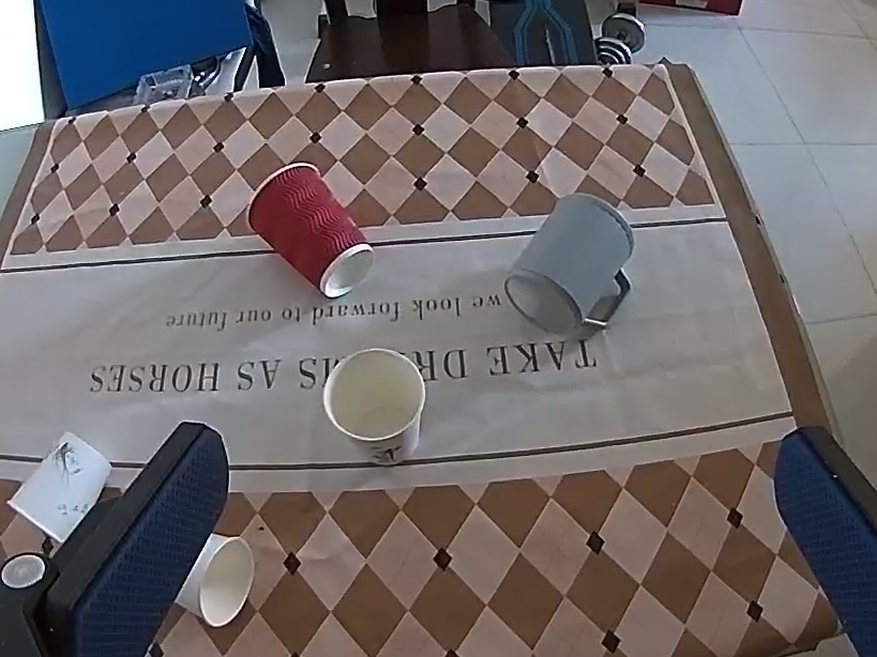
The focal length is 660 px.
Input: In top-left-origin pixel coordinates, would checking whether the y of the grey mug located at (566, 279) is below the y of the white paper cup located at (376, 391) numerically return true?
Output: Yes.
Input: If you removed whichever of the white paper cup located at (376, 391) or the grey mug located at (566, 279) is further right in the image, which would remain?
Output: The white paper cup.
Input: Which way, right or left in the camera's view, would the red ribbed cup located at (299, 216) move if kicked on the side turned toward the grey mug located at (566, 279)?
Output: Left.
